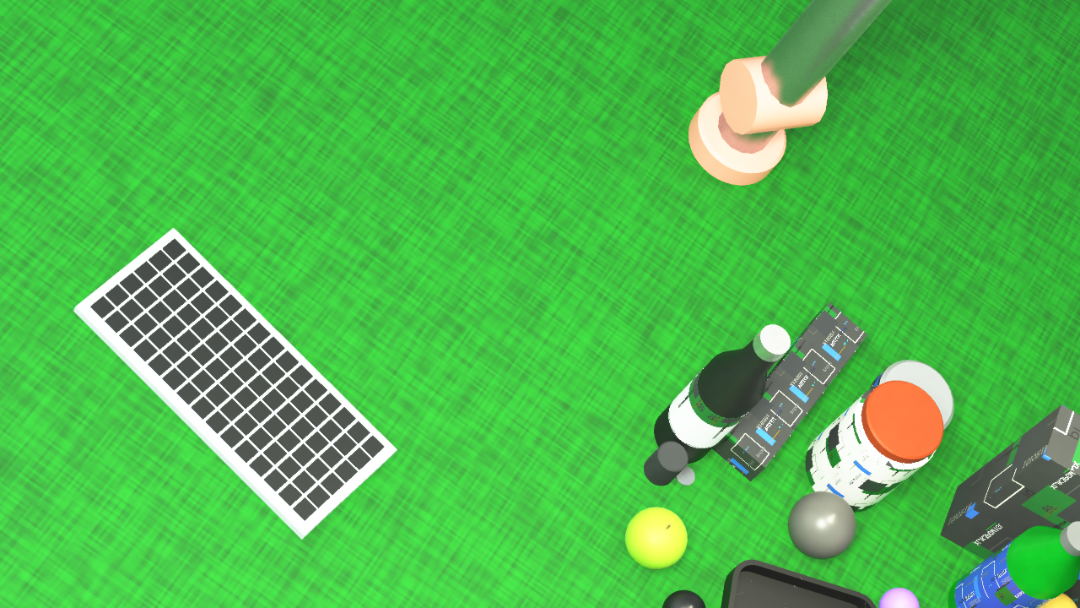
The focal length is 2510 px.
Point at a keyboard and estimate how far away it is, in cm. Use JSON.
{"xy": [235, 382], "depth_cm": 234.1}
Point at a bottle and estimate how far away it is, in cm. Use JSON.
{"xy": [720, 394], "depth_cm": 235.7}
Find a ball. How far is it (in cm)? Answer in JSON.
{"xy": [822, 524], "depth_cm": 242.9}
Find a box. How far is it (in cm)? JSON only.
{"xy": [791, 391], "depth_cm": 251.2}
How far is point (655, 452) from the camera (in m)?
2.44
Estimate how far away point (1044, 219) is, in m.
2.76
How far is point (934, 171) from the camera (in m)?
2.74
